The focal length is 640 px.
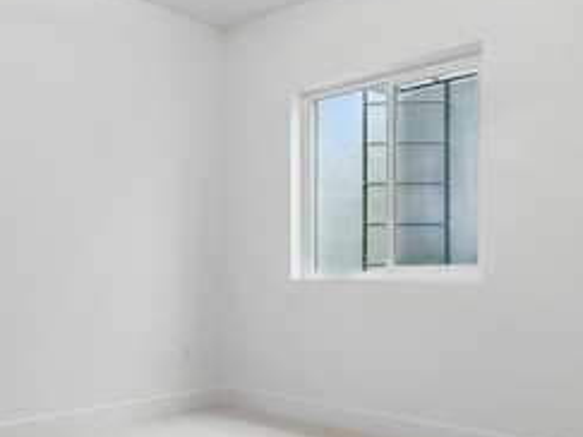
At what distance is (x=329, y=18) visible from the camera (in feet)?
12.8

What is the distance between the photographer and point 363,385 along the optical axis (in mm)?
3552

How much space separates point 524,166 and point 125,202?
2.12 m

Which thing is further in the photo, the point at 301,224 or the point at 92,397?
the point at 301,224

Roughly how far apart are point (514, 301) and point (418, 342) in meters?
0.53

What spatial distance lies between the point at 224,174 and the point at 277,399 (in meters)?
1.54

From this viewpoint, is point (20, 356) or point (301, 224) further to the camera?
point (301, 224)

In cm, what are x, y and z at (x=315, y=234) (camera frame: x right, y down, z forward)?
(12, 12, 413)

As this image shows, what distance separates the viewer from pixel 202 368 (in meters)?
4.11

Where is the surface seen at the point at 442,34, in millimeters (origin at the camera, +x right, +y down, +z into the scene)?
(716, -887, 3436)

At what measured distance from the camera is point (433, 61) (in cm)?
356

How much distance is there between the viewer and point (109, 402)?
3.52 meters

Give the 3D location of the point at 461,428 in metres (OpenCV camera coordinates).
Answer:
(0.80, 1.03, 3.15)

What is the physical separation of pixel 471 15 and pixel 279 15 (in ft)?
4.21

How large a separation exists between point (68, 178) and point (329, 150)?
1632 mm

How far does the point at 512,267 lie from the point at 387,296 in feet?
2.20

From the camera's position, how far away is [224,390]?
4.19m

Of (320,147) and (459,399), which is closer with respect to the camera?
(459,399)

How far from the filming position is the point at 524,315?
3049 mm

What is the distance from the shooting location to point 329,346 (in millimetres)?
3729

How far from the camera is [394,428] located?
338cm
